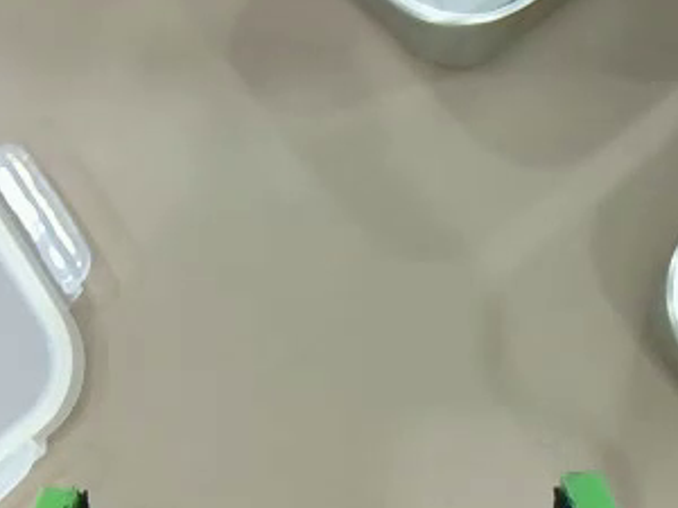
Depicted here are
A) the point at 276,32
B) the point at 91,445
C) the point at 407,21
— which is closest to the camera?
the point at 407,21

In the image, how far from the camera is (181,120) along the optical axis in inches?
11.71

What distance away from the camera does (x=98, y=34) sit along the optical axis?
0.308 metres

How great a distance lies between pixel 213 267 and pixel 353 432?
76 mm

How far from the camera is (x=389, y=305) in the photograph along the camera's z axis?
27.9cm

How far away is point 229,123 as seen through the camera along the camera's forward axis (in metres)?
0.296

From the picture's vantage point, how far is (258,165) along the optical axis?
0.292 metres

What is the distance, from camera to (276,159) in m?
0.292

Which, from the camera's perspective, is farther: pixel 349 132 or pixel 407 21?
pixel 349 132

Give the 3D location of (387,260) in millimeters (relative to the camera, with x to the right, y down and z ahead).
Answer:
(17, 2, 282)

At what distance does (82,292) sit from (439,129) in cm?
14.2

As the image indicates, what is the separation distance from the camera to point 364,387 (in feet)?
0.902

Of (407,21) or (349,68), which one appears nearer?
(407,21)

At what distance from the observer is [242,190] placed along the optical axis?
0.954 feet

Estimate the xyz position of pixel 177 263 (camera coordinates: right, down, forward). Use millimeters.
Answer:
(-57, 3, 288)

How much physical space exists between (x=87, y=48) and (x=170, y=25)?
0.115 feet

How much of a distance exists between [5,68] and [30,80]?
0.014m

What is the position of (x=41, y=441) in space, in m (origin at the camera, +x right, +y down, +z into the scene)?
(-0.108, 0.068, 0.279)

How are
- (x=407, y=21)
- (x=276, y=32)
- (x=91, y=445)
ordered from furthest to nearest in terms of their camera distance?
(x=276, y=32) → (x=91, y=445) → (x=407, y=21)

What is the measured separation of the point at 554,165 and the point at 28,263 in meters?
0.194

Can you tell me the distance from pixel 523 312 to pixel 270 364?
8.8cm

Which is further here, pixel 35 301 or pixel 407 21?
pixel 35 301

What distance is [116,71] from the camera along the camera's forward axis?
0.304 m
